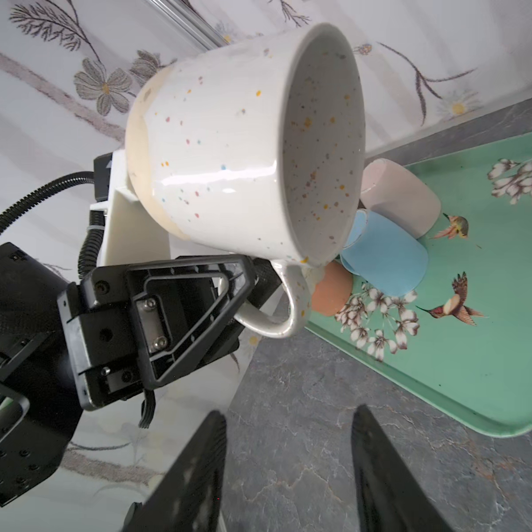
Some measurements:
Question: Before grasping, in my camera's picture, do I need to go up or down to point straight at the mug at (245, 128)? Use a full sentence.
Answer: Aiming the end effector at the mug at (245, 128) requires, in the camera image, a move up.

Question: Looking down the gripper's axis, how far ahead of the tips is the tray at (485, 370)? Use a full sentence.
Answer: For the fingertips to be even with the tray, the arm must advance 14.4 centimetres.

Question: In gripper-forward terms, how far away is the handle at (251, 316) from the tips? Use a full sentence.
Answer: Ignoring sideways offset, the handle at (251, 316) is ahead of the fingertips along the tool axis by 6.3 centimetres.

Question: Lateral offset direction of the mug at (245, 128) relative to the TCP: left or right? Use a full sentence.
Answer: To bring the tool in line with the mug at (245, 128), nudge it left.

Question: Robot, how far are your fingertips from the blue cup? Use a full sentence.
Answer: The straight-line distance between the gripper tips and the blue cup is 29.7 centimetres.

